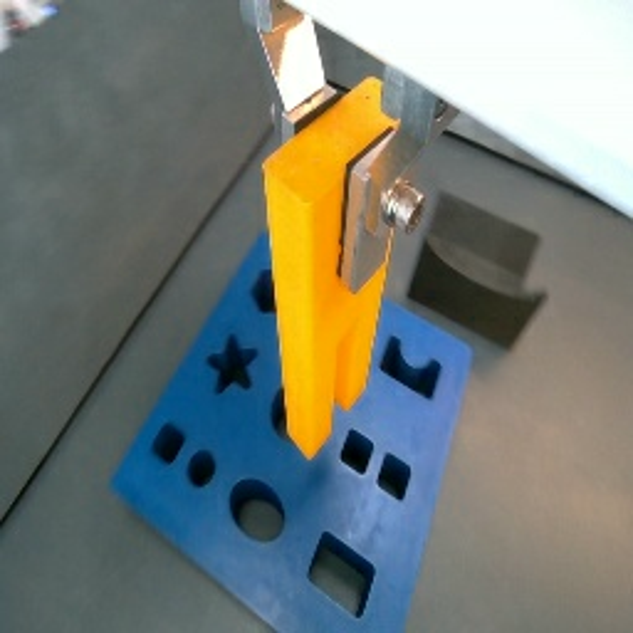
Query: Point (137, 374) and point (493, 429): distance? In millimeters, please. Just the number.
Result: 357
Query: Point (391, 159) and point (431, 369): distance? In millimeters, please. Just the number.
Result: 268
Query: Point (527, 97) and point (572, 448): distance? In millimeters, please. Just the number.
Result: 392
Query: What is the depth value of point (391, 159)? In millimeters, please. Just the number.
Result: 116
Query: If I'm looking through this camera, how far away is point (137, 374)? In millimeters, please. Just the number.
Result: 392
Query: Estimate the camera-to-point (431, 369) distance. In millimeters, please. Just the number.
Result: 359
